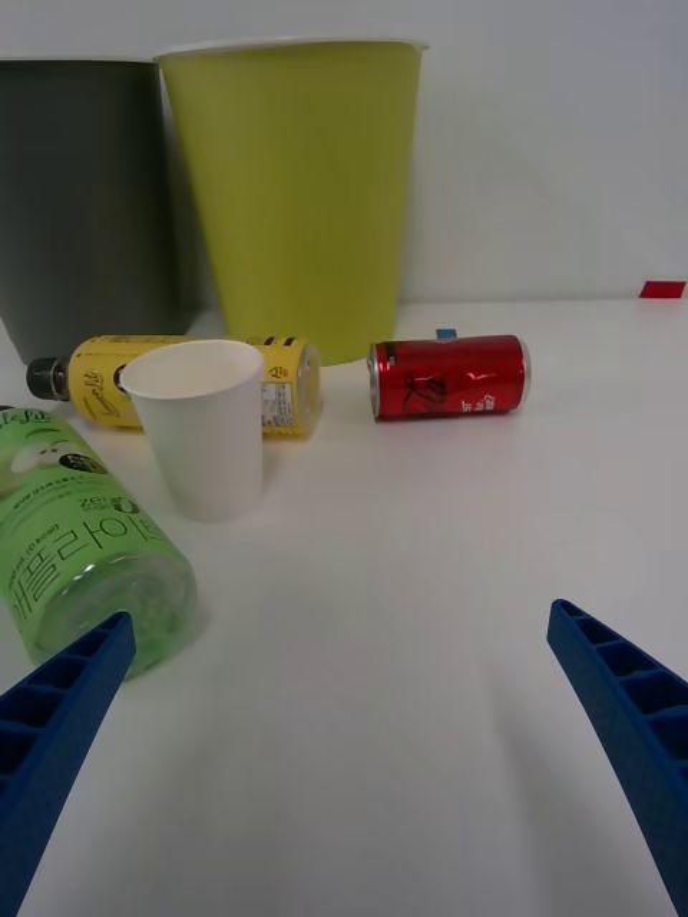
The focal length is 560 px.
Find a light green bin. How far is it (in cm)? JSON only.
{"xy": [294, 192], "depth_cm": 40.4}
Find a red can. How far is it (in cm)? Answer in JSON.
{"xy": [447, 378], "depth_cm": 37.1}
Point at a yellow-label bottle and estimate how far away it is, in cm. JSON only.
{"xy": [108, 378], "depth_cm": 36.8}
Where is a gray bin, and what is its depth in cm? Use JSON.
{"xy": [79, 202], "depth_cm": 42.3}
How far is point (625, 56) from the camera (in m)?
0.49
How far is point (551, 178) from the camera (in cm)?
55.1
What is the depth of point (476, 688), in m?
0.22
